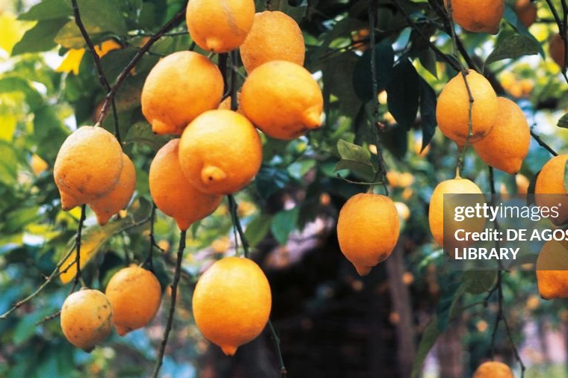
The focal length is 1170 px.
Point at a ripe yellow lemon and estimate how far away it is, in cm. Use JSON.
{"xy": [232, 302], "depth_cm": 96.0}
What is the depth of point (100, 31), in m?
1.335
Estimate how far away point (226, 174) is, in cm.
91.0
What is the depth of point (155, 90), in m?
0.945
